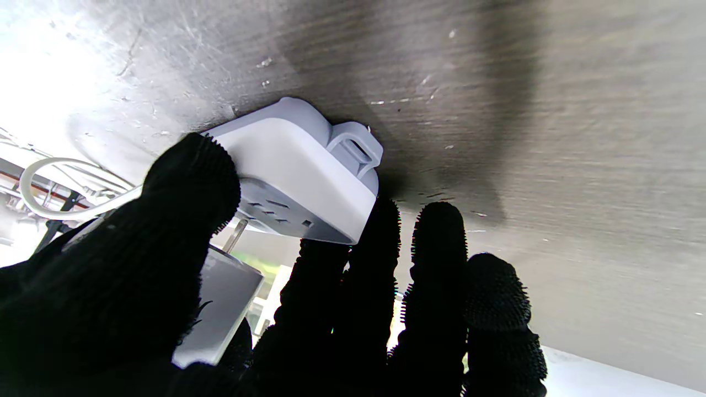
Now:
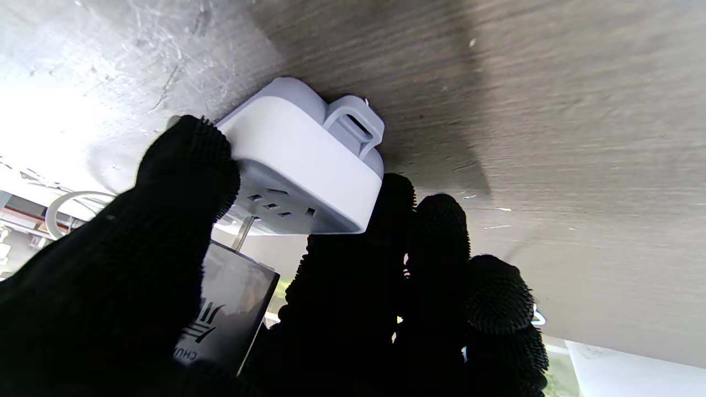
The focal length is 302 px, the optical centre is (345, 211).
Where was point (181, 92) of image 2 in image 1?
[147, 60]
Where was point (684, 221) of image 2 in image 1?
[662, 246]
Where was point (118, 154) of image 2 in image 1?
[90, 120]
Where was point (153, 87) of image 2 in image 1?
[117, 51]
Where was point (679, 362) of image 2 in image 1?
[640, 373]
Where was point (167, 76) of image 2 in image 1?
[131, 41]
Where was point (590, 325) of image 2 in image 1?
[560, 332]
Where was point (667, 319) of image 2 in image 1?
[633, 335]
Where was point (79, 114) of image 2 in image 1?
[44, 74]
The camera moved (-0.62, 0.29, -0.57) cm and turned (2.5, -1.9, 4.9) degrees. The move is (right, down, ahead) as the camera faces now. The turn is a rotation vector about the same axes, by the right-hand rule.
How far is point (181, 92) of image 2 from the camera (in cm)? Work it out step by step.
In image 1: (147, 60)
Lens distortion: small
Without the rotation = (147, 60) rotated by (-2.5, 1.9, -4.9) degrees = (154, 95)
Shift in x = 154 − 181 = -27 px
Pixels from centre = 154 − 345 = -191 px
Depth = (focal length × move right − pixels from centre × move ahead) / shift = (302 × (-0.62) − (-191) × (-0.57)) / (-27) = (-187.24 − 108.87) / (-27) = -296.11 / (-27) = 11.0 cm
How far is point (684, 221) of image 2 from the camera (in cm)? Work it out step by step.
In image 1: (662, 246)
Lens distortion: too large to triangulate
Depth by eye ≈ 9.1 cm
